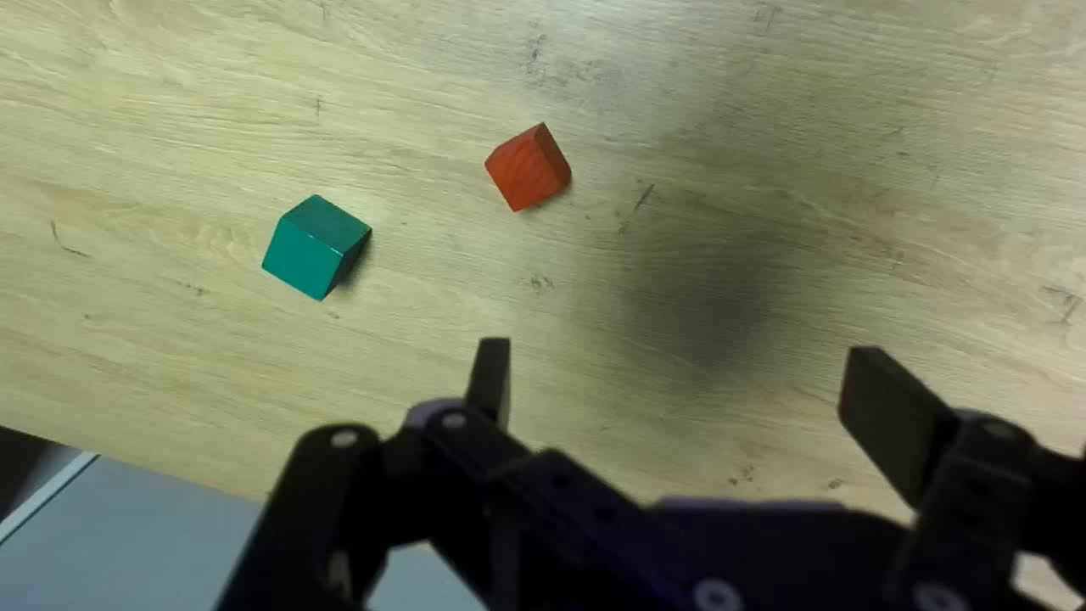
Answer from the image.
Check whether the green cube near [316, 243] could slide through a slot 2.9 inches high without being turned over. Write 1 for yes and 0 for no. 1
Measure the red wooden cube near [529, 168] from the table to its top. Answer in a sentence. The red wooden cube near [529, 168] rises 1.5 inches from the table.
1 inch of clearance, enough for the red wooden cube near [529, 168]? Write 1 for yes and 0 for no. 0
